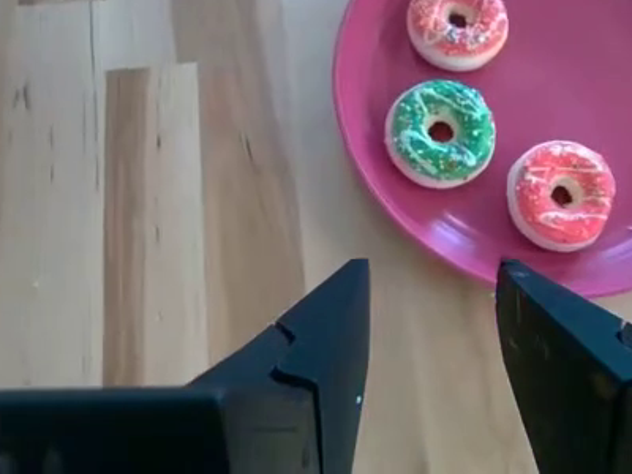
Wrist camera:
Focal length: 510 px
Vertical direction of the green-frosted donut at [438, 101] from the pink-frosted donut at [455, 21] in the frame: down
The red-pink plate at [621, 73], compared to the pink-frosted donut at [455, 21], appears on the right side in the image.
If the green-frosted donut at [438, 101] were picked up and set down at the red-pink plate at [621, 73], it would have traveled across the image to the right.
